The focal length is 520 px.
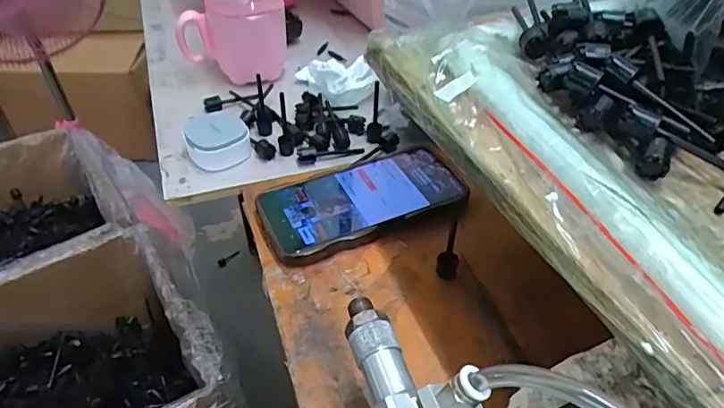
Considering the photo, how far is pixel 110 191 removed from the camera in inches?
32.49

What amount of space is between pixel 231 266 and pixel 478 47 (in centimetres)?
108.1

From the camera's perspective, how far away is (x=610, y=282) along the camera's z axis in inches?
7.94

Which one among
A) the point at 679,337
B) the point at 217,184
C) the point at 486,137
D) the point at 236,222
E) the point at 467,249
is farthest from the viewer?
the point at 236,222

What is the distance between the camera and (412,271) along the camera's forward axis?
15.06 inches

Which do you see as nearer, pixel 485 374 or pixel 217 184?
pixel 485 374

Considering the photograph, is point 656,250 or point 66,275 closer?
point 656,250

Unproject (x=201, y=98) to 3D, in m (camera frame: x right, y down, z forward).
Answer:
(-0.166, -0.109, 0.532)

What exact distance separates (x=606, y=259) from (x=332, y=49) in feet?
1.66

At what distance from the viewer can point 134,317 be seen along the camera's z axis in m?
0.81

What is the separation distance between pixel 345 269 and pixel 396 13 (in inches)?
10.29

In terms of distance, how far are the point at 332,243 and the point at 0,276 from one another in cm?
55.2

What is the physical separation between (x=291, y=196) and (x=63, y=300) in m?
0.51

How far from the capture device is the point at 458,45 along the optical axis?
12.51 inches

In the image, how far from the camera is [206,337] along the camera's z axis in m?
0.63

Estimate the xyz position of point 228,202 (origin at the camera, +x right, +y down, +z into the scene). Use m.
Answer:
(-0.343, -0.003, 1.322)

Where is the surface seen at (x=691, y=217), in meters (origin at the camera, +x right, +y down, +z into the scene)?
(0.147, 0.006, 0.229)

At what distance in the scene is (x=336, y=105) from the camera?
0.52 meters

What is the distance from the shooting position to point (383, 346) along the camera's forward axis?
10.03 inches

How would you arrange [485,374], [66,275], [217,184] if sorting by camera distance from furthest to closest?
[66,275] → [217,184] → [485,374]

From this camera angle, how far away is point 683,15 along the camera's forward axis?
274 millimetres

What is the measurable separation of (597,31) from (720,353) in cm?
20.2
